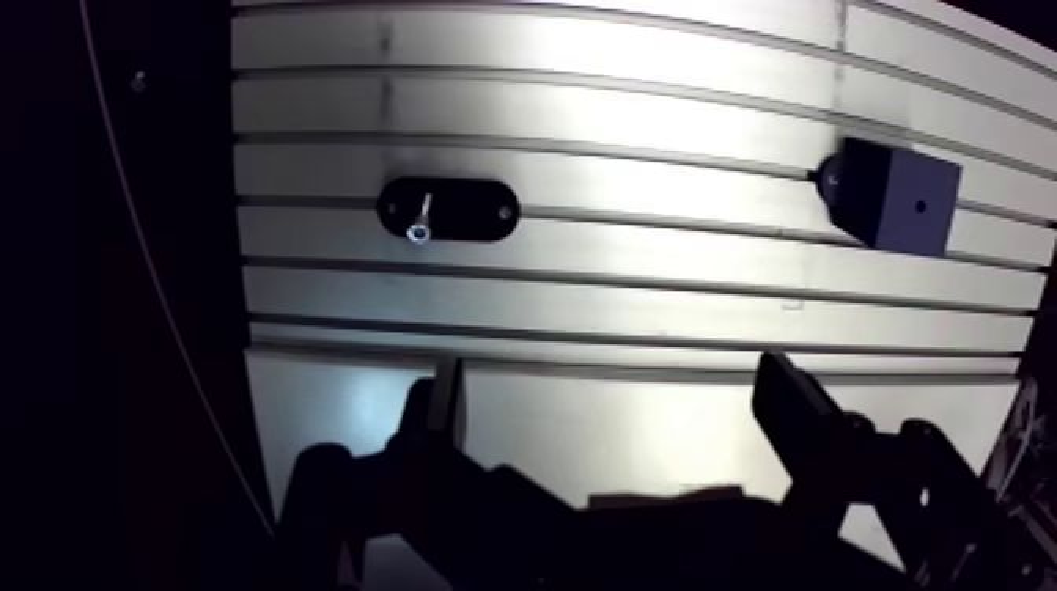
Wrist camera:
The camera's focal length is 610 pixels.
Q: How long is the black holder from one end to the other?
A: 10.4 cm
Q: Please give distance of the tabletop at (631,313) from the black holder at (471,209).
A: 15.2 cm
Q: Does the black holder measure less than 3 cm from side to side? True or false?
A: false
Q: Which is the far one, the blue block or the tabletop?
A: the tabletop
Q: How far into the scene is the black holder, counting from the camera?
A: 42.7 cm
